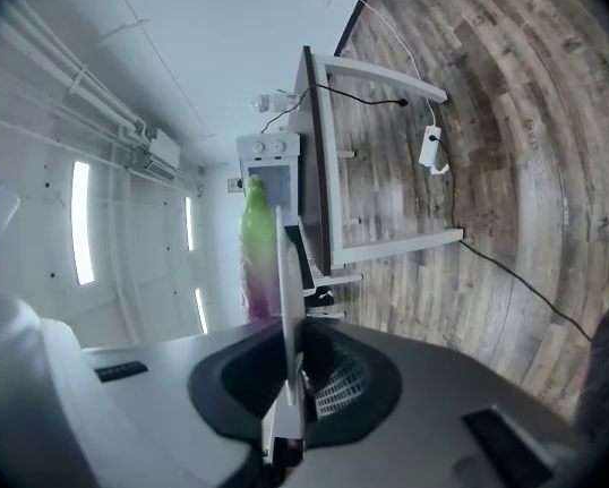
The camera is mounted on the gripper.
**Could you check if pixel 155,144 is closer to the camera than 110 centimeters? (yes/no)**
no

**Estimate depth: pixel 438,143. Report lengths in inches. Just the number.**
28.2

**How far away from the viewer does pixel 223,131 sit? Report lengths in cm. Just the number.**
287.2

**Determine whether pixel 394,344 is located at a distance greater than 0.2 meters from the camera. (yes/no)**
no

